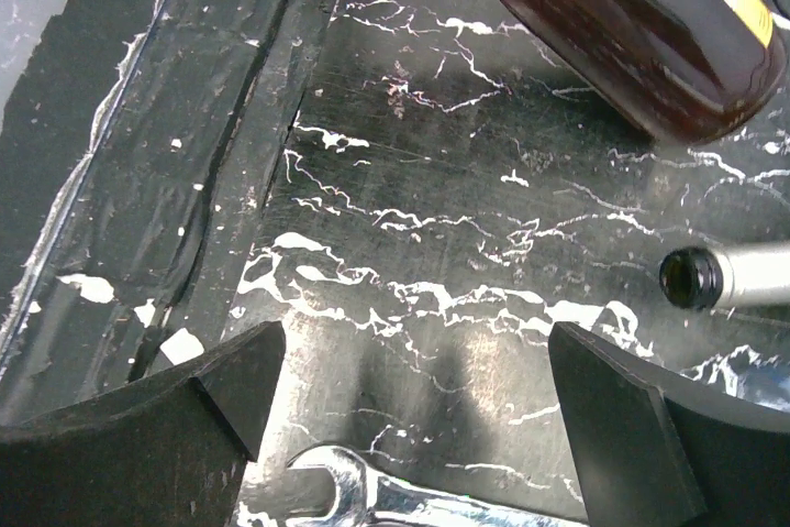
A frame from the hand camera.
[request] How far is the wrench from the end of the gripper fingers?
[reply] approx 128 mm
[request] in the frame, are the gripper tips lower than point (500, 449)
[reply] no
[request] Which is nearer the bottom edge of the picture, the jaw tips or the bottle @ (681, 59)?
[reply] the jaw tips
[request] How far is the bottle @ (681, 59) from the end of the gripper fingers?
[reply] approx 181 mm
